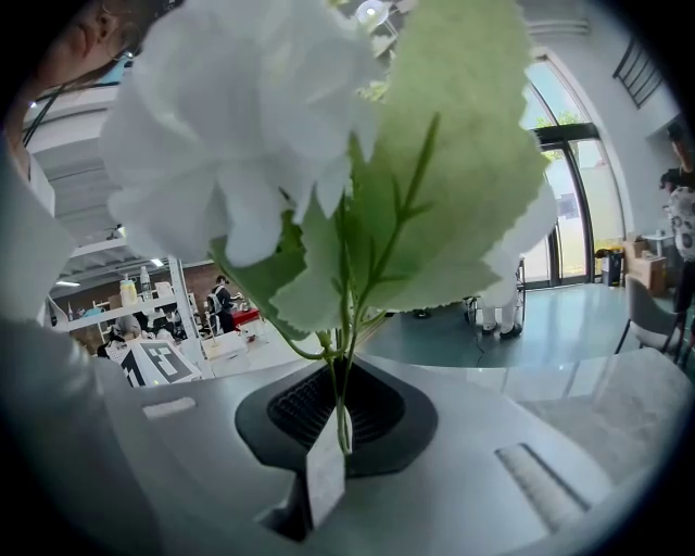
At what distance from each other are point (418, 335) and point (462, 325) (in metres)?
0.611

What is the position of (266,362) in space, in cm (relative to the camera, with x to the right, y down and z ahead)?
(-134.6, 153.4, 247.5)

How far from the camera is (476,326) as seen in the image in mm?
1730

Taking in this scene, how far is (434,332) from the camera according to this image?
1.918 meters

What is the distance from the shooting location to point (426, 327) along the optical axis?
2129mm

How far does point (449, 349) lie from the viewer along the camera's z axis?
5.000 feet

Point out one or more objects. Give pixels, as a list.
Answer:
- blooms [251,141]

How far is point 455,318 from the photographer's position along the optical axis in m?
2.089

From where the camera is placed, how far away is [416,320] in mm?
2394

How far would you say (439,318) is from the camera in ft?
7.349

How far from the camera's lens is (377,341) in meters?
2.115

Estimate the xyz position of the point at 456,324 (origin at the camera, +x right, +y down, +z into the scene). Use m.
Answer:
(1.521, 0.696, 1.939)

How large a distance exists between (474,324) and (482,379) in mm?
2006
